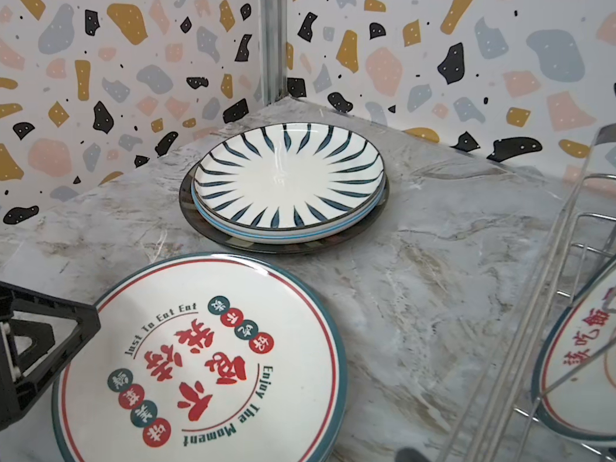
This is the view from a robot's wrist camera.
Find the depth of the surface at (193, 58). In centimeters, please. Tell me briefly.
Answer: In this image, the depth of the surface at (193, 58) is roughly 60.9 centimeters.
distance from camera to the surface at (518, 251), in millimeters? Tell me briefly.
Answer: The estimated depth of the surface at (518, 251) from the camera is 415 millimeters.
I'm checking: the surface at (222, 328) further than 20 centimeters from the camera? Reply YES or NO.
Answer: YES
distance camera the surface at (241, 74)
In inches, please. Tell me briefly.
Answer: The surface at (241, 74) appears at a camera distance of 27.3 inches.
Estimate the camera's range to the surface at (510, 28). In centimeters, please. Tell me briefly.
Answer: Measured from the camera, the surface at (510, 28) is 50.8 centimeters away.
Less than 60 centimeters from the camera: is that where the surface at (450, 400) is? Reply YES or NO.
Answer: YES
